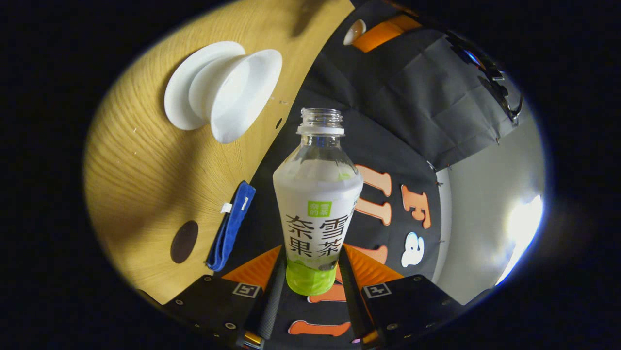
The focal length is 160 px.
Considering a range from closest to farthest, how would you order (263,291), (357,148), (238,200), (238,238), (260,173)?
(263,291), (238,200), (238,238), (260,173), (357,148)

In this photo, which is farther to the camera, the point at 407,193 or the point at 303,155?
the point at 407,193

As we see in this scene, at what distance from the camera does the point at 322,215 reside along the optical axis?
0.078 m

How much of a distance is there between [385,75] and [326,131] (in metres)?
0.949

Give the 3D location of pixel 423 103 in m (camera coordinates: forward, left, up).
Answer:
(0.717, -0.738, 0.570)

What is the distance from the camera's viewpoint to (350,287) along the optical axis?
0.074m

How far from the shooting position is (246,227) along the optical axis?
48.8cm

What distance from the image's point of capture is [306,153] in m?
0.085

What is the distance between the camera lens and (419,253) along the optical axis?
70.9 centimetres

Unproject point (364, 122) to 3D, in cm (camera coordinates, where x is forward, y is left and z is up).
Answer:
(86.2, -31.8, 39.0)

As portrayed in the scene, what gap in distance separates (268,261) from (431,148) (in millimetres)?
1377

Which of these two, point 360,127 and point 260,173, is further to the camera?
point 360,127

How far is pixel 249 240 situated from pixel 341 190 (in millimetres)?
514

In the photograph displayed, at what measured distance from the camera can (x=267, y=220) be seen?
0.519 meters

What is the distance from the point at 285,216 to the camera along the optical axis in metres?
0.089

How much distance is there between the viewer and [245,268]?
0.295 feet

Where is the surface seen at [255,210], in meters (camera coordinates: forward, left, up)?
(0.524, 0.199, -0.125)

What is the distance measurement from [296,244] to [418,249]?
1022mm

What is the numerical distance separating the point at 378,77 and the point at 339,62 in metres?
0.238

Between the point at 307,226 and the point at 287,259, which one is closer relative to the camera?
the point at 307,226

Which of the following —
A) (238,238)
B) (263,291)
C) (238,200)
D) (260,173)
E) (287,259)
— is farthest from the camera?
(260,173)

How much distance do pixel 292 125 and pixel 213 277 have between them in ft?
2.391

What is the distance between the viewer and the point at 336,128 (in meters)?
0.081
